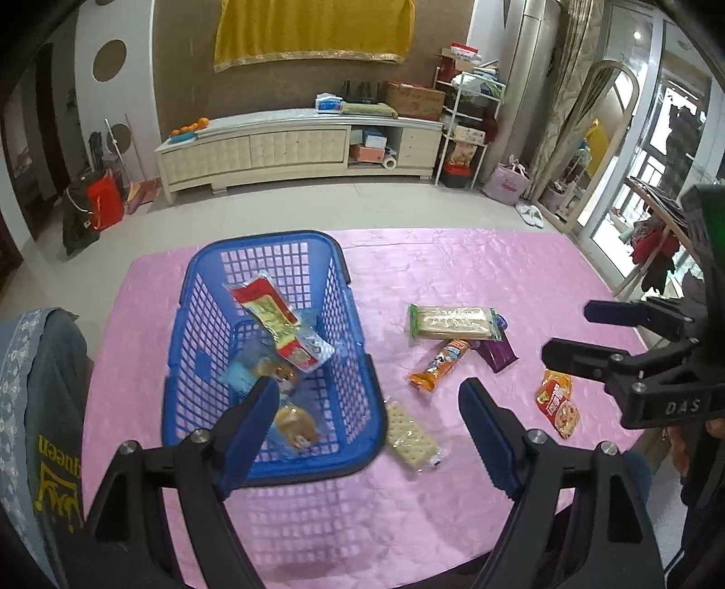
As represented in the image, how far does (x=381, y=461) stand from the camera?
0.891 feet

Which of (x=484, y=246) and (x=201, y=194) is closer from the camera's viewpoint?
(x=484, y=246)

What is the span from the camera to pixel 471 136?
135.1 cm

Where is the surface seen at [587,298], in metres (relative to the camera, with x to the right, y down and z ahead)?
(0.507, -0.013, 0.494)

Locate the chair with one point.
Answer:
(41,408)

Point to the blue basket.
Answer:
[272,254]

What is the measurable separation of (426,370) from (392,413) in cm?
6.8

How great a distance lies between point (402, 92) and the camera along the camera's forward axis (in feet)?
3.939

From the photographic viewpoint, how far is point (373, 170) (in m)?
1.493

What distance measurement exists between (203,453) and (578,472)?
10.9 cm

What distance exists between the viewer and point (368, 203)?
1364mm

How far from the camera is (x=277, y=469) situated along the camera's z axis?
0.152 meters

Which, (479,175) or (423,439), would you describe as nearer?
(423,439)

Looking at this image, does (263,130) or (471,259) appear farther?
(263,130)

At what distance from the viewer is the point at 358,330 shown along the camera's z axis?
0.763ft

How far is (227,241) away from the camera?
0.285m

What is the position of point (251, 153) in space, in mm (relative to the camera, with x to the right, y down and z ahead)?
(-601, -787, 1215)

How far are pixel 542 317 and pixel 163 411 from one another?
554mm

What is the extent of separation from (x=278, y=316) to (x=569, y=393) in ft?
1.438
